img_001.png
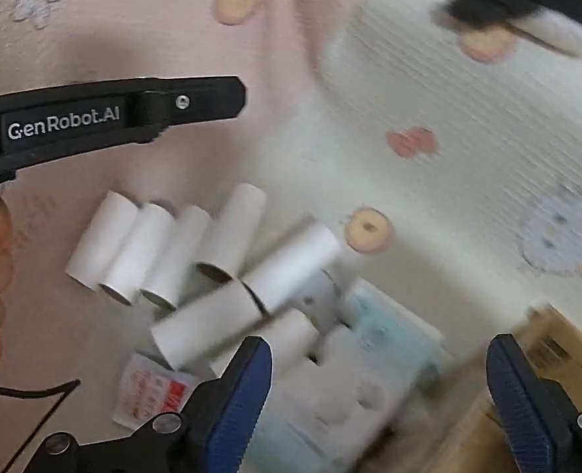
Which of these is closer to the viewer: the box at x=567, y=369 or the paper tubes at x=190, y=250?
The box
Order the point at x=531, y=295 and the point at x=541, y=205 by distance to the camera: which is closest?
The point at x=541, y=205
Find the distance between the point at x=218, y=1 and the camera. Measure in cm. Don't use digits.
Thirty-eight centimetres
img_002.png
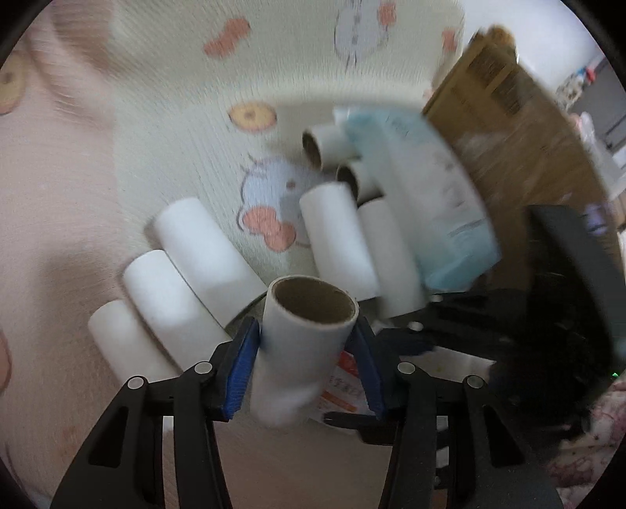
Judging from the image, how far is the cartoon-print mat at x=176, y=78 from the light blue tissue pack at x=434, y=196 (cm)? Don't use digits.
Thirty centimetres
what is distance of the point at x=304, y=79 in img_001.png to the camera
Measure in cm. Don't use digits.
Forty-five centimetres
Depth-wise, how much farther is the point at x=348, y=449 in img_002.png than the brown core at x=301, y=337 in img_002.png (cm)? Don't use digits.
Seven centimetres
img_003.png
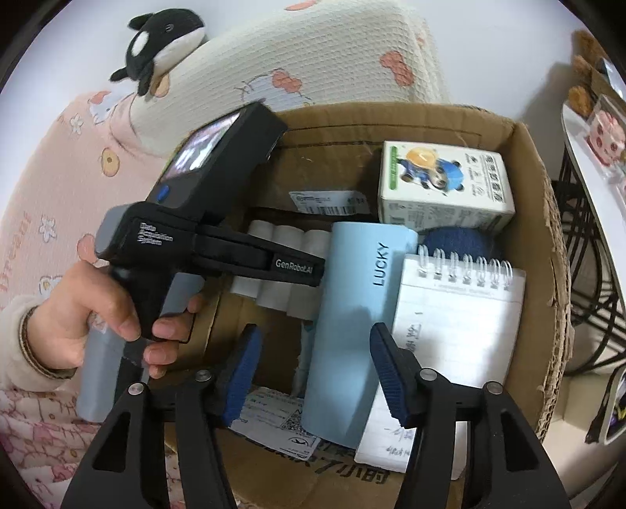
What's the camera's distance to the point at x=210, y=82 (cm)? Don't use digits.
Twenty-eight centimetres
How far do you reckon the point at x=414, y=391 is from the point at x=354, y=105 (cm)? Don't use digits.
Seventeen centimetres
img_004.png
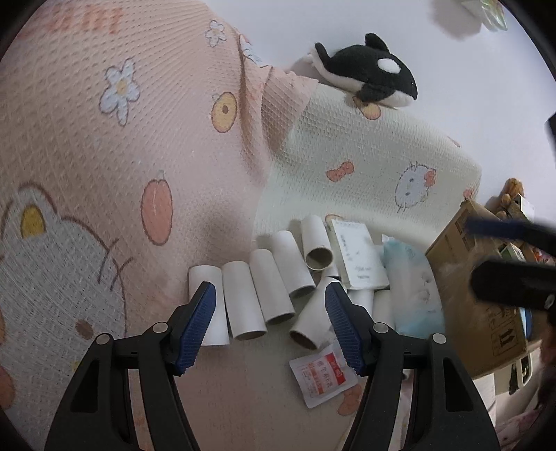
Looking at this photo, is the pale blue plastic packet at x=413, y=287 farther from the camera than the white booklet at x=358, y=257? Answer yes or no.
No
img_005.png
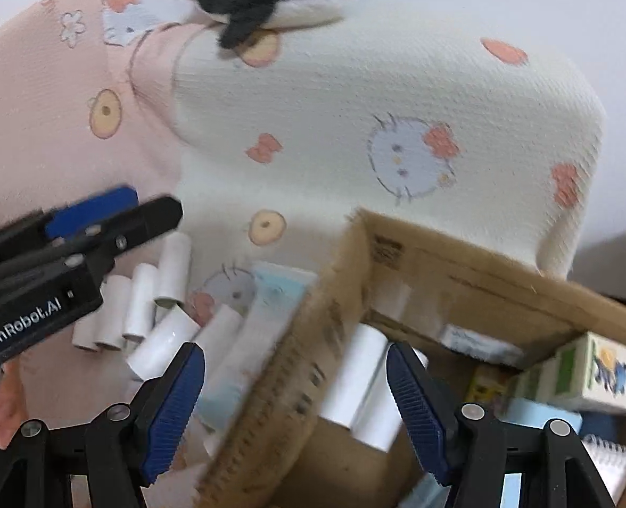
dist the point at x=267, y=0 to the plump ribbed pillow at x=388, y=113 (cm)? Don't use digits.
Eighteen centimetres
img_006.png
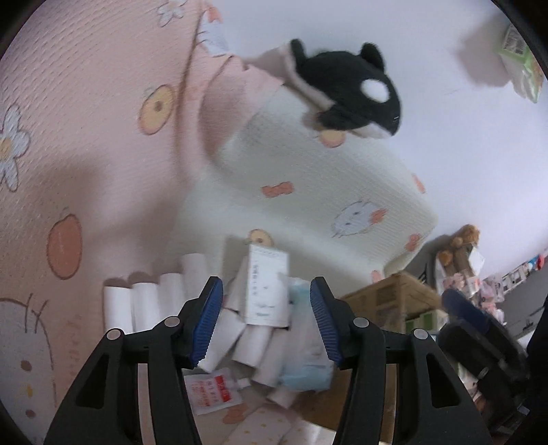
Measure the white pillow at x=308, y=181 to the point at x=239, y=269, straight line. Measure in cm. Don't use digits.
Twenty centimetres
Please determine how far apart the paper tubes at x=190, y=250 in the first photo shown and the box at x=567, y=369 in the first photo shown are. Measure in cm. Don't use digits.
Thirty-six centimetres
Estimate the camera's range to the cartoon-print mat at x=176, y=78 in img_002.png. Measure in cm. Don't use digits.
Nineteen centimetres
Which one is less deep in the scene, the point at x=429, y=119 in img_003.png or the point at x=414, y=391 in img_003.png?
The point at x=414, y=391 in img_003.png
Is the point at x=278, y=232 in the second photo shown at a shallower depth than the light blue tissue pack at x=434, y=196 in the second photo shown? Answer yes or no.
No
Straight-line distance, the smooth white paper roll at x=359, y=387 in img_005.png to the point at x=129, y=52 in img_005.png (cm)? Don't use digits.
Fifty-one centimetres
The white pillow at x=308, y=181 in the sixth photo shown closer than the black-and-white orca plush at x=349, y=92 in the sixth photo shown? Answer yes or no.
No
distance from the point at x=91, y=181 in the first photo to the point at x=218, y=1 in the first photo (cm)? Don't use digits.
Twenty-three centimetres
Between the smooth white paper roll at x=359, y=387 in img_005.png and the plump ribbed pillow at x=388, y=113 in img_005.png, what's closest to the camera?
The smooth white paper roll
